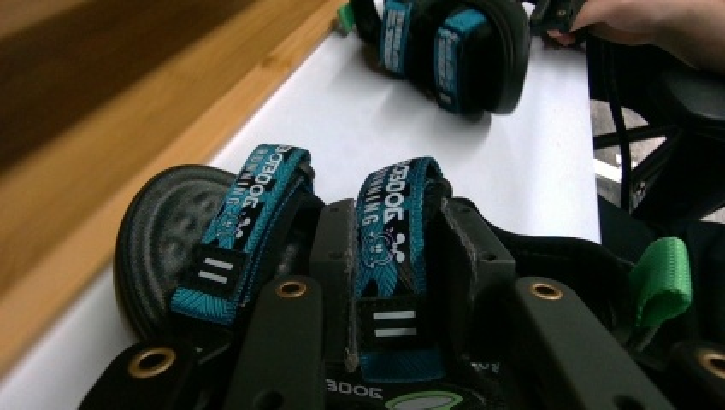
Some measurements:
Input: Taking the point at (38, 383) as the closer one, how much farther is the point at (279, 60), in m? A rough figure will do.
Output: 0.13 metres.
Input: Please determine how far apart the point at (643, 76) and the point at (38, 383) are. (in m) A rough figure will do.
Output: 0.61 metres.
Input: Is the point at (110, 149) or the point at (640, 58) the nearer one?
Output: The point at (110, 149).
Input: What's the z-distance of the point at (643, 76) from the camera, in m? A rough figure will do.
Output: 0.46 metres.
Input: Distance of the point at (700, 289) from the lens, in m? A rough figure will do.
Output: 0.30 metres.
Input: Distance of the point at (279, 52) from the lens, in m? A rough figure will do.
Output: 0.28 metres.
